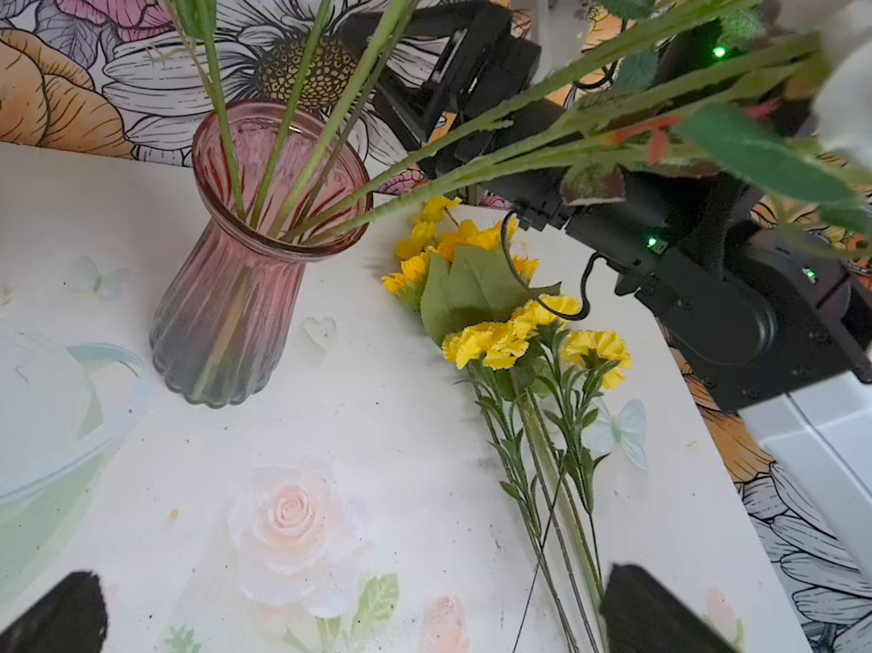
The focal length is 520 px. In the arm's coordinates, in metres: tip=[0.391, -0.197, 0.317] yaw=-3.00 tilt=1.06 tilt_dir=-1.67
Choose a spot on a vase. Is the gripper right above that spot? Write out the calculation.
Vase: pixel (223, 315)
Spot straight below the gripper: (169, 632)
Gap right in the image ≈ -0.010 m, after correcting for the viewing angle (in raw pixels, the point is right of the landing spot)
Gap up in the image ≈ 0.160 m
Image right, in the arm's axes = (cos(yaw), sin(yaw)) = (cos(-3.00), sin(-3.00)) = (-0.990, -0.141)
Image up, in the arm's axes = (-sin(yaw), cos(yaw)) = (0.141, -0.990)
Move = gap right · image right + gap up · image up = -0.010 · (-0.990, -0.141) + 0.160 · (0.141, -0.990) = (0.032, -0.157) m
Target = tip + move = (0.391, -0.197) + (0.032, -0.157) = (0.423, -0.354) m
Length of the move = √(0.032² + (-0.157)²) = 0.160 m
Lined up (within 0.02 m)? 0.160 ≥ 0.02, so no
